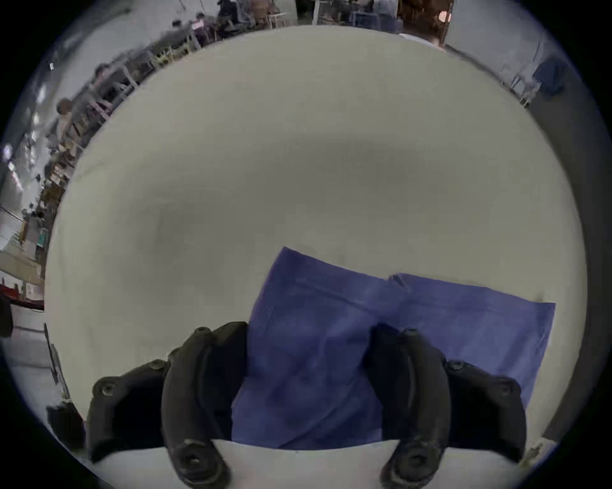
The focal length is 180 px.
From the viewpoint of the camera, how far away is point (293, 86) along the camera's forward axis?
0.195m

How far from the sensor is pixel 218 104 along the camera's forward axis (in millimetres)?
197

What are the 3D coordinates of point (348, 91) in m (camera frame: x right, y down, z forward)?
(0.059, -0.214, 0.188)

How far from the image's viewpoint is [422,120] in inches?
6.81

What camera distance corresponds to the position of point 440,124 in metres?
0.170

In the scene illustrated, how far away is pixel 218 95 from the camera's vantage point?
20.3cm

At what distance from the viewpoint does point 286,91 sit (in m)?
0.194

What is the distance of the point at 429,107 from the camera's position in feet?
0.572

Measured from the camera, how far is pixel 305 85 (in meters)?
0.194

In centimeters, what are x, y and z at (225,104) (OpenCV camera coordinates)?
(-11.8, -20.5, 19.5)

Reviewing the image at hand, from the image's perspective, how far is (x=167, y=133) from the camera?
198 millimetres
